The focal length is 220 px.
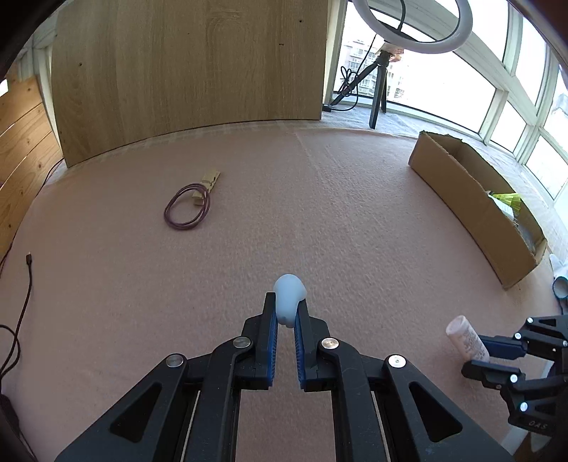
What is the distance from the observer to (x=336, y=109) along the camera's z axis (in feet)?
1.396

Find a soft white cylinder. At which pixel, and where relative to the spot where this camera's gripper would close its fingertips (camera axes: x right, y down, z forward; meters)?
[289,290], offset (0.003, -0.010, -0.021)

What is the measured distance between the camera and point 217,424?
0.040m

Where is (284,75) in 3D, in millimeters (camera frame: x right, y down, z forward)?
(-1, -295, 304)

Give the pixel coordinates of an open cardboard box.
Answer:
(472, 199)

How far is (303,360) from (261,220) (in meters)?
0.151

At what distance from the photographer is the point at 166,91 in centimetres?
26.7

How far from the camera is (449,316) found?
0.150 m

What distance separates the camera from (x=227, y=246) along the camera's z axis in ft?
0.595

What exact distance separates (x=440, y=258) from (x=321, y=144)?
0.231m

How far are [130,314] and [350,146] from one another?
0.359 metres

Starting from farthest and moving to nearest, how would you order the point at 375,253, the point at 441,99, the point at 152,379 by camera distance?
1. the point at 441,99
2. the point at 375,253
3. the point at 152,379

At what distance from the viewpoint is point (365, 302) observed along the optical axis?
0.519 ft

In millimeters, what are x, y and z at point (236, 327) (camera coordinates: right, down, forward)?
(-33, 59, 141)

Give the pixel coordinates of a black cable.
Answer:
(28,284)

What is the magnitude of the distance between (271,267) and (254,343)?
9.5 centimetres

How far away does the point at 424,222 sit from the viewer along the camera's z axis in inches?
8.71

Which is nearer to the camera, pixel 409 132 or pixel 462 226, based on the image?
pixel 462 226

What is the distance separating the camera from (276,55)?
10.84 inches

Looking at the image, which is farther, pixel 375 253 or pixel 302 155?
pixel 302 155

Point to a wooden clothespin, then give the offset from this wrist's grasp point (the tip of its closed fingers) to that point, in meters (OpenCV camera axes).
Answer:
[209, 180], offset (-0.082, -0.102, 0.092)

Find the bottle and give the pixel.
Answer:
(465,338)
